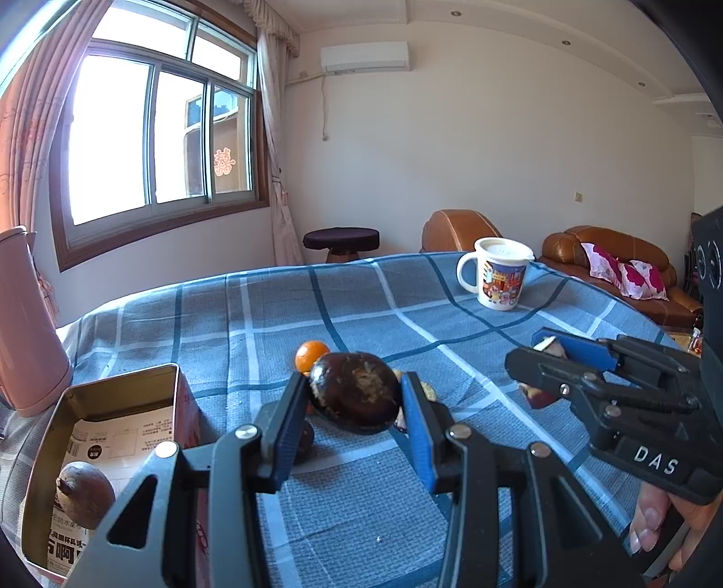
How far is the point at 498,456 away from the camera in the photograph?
0.07m

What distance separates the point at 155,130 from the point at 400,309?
62.52 inches

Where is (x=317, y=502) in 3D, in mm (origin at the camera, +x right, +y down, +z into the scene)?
(-23, 125, 147)

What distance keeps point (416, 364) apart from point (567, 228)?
2.87 metres

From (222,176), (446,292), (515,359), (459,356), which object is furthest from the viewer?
(222,176)

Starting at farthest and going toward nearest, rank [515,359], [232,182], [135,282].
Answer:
[232,182], [135,282], [515,359]

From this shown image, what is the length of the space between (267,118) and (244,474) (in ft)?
8.15

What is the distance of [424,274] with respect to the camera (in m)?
0.45

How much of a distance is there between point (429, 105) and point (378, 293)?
2389mm

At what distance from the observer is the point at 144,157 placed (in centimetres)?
95.8

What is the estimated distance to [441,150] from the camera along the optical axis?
2.05 m

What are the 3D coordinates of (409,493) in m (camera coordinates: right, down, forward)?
(0.037, 0.122, 0.152)

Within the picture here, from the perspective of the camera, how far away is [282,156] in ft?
7.10

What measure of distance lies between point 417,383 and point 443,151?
8.260 ft

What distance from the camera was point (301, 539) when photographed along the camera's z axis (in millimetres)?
120

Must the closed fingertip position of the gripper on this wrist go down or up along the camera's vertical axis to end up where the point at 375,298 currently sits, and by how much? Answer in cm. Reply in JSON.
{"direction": "up", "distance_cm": 5.1}

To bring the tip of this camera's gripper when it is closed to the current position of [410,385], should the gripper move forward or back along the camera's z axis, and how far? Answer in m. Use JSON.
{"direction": "back", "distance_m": 0.024}

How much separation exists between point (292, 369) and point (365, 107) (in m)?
2.54

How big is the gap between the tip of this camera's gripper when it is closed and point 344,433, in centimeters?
9.9

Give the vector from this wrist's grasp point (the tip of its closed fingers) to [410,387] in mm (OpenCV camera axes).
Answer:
(23, -4, -25)

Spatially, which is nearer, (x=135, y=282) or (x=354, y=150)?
(x=135, y=282)

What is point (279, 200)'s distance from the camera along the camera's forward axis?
2213 mm

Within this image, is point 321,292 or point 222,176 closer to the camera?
point 321,292

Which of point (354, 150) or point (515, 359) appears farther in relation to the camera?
point (354, 150)

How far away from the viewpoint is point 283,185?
226.9cm

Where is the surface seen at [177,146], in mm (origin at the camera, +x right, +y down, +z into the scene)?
(-1055, -977, 1196)

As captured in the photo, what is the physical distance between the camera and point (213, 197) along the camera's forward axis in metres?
1.59
